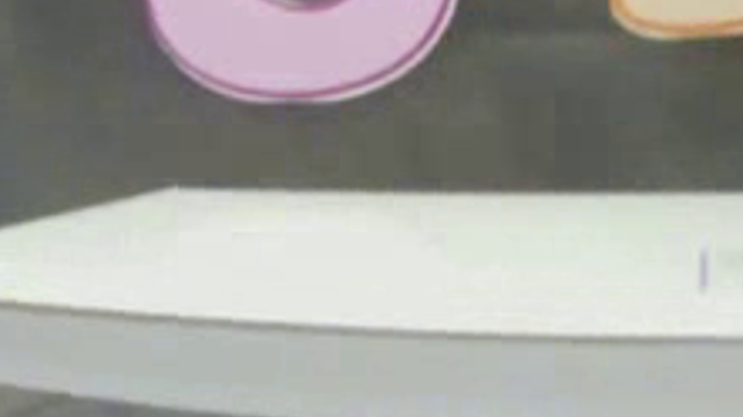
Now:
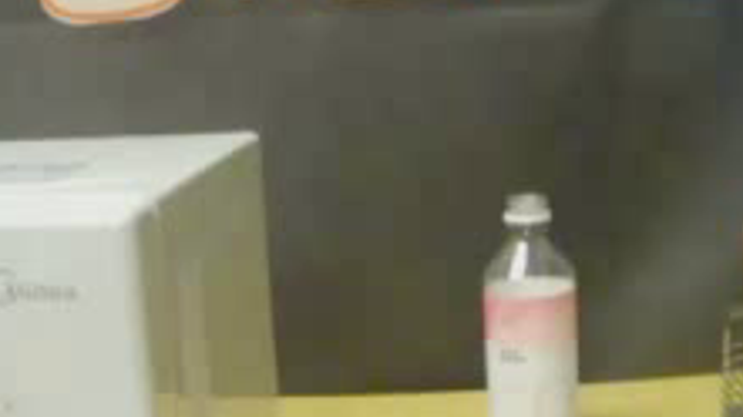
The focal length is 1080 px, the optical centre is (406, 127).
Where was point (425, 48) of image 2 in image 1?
out of view
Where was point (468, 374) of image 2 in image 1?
out of view
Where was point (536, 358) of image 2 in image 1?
out of view
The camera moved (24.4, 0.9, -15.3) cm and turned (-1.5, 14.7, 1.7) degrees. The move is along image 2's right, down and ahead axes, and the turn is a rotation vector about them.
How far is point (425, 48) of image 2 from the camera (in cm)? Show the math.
Same point in image 1: out of view, so can't triangulate
Estimated depth ≈ 80.2 cm
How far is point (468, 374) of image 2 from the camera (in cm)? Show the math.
Same point in image 1: out of view, so can't triangulate
Estimated depth ≈ 83.4 cm
